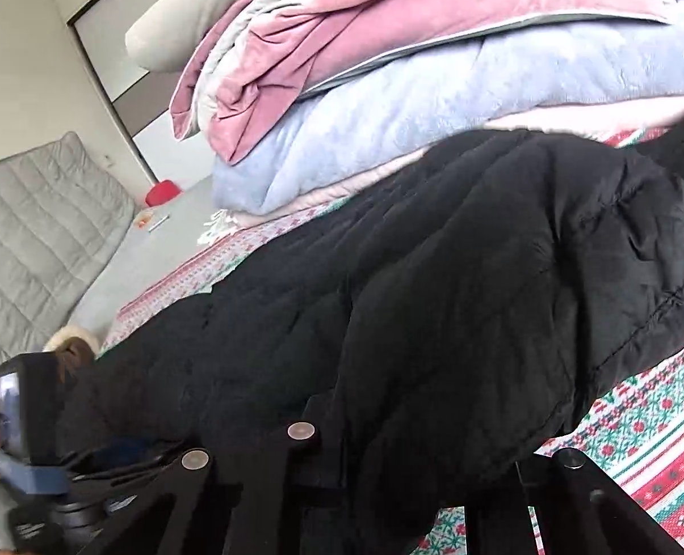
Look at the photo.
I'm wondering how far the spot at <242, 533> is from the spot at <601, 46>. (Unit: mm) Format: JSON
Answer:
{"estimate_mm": 520}
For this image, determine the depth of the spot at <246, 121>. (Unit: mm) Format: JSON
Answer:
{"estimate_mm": 468}
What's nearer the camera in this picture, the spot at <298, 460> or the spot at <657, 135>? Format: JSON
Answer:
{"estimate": "spot at <298, 460>"}
